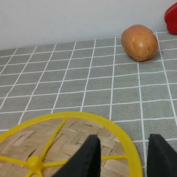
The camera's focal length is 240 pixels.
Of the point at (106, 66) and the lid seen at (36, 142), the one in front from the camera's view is the lid seen at (36, 142).
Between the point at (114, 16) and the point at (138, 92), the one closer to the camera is the point at (138, 92).
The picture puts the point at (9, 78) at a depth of 48.1 centimeters.
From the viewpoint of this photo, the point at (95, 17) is 51.9 centimeters away.
